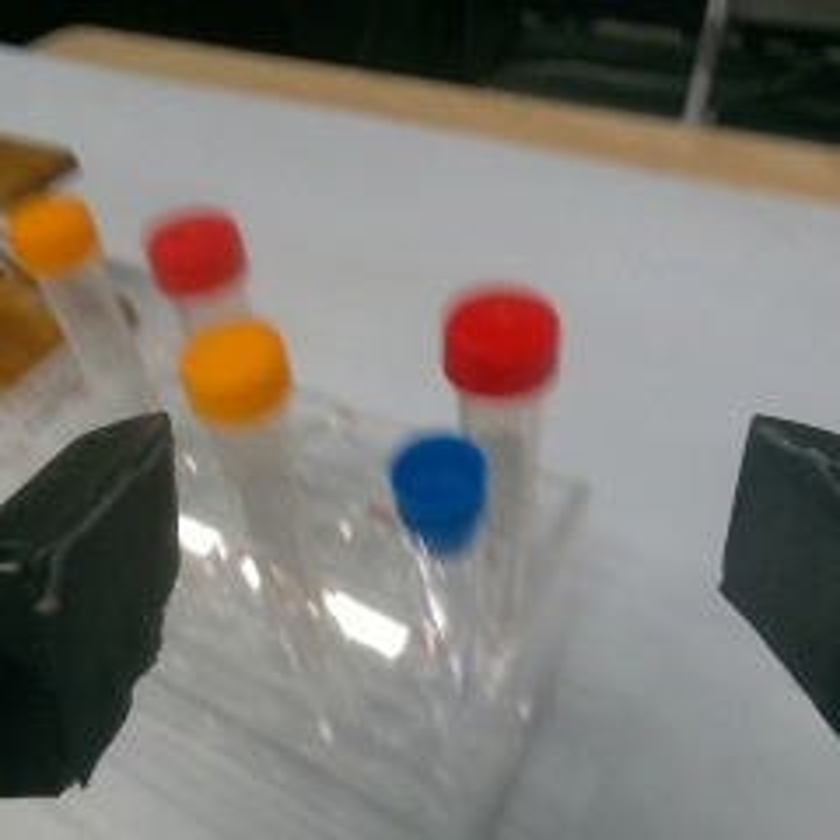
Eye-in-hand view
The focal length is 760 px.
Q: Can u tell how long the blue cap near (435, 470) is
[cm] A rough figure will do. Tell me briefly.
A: Best guess, 2 centimeters.
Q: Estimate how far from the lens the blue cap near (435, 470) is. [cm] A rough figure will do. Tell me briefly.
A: Estimated at 13 centimeters.
